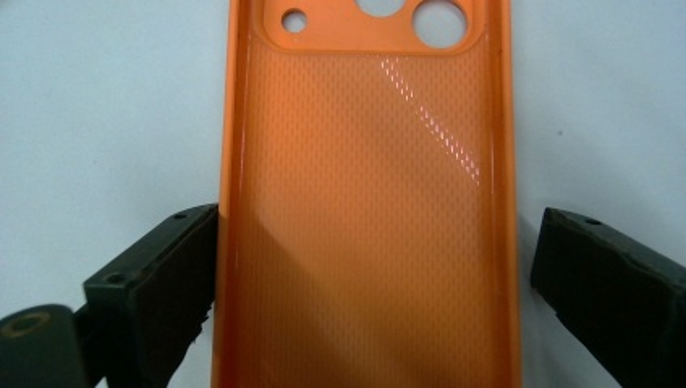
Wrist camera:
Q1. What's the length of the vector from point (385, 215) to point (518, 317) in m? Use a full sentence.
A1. The distance from point (385, 215) to point (518, 317) is 0.039 m.

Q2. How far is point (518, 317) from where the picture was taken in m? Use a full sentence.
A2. The image puts point (518, 317) at a depth of 0.081 m.

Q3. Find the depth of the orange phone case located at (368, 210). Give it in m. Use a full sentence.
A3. Relative to the camera, the orange phone case located at (368, 210) sits at a depth of 0.086 m.

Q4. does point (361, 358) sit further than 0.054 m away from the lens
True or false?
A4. True.

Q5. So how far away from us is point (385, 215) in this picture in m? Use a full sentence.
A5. The z-distance from the camera to point (385, 215) is 0.086 m.

